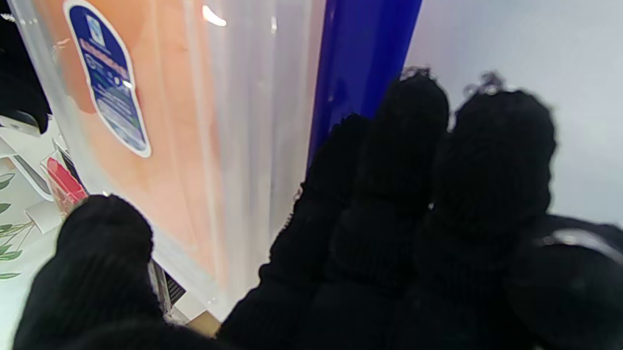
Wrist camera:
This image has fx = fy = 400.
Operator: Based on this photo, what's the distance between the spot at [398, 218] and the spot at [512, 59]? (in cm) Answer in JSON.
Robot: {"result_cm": 7.2}
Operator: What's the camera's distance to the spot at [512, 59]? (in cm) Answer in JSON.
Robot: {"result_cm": 12.2}
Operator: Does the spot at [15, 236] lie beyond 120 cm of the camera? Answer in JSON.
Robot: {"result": false}
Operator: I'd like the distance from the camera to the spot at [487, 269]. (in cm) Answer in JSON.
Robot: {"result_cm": 6.7}
